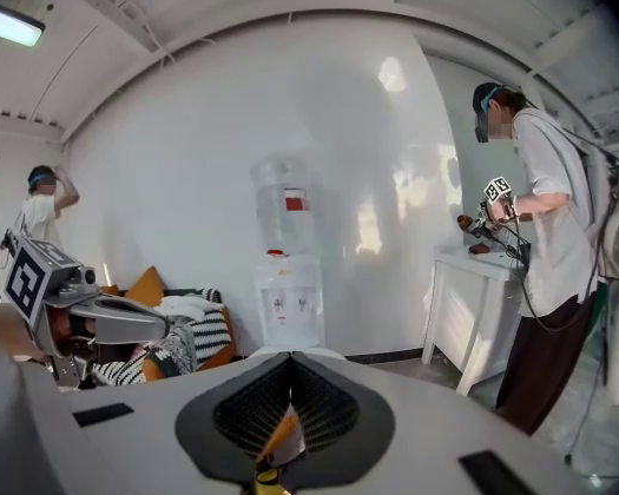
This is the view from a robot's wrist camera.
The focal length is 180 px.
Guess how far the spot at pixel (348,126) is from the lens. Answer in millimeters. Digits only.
962
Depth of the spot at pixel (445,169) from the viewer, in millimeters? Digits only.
966
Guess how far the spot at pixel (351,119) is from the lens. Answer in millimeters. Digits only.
956
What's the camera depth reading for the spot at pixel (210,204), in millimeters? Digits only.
1012
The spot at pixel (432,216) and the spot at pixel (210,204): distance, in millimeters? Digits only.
1378
